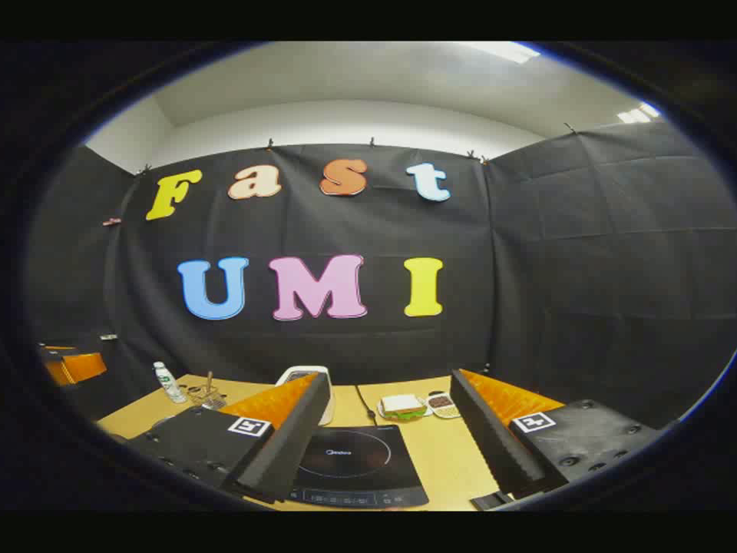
Which is nearer in depth, point (489,453) or point (259,298)?
1. point (489,453)
2. point (259,298)
1
How far does the camera sit from point (275,136)?
1. 48 centimeters
2. 26 centimeters
3. 88 centimeters
4. 14 centimeters
3
How far is point (345,183) to point (259,298)?
1. 119 centimeters
2. 21 centimeters
3. 38 centimeters
4. 67 centimeters
4
Range to point (447,350)?
1. 96 centimeters
2. 57 centimeters
3. 160 centimeters
1
How far is point (507,155) from me, looking through this camera?
1. 87 centimeters
2. 161 centimeters
3. 552 centimeters
4. 299 centimeters
1
Distance of point (204,243) from the lens?
1. 271 centimeters
2. 81 centimeters
3. 149 centimeters
2
how far away is point (345,183) from the camera in this shot
1. 429 centimeters
2. 202 centimeters
3. 45 centimeters
4. 96 centimeters
4
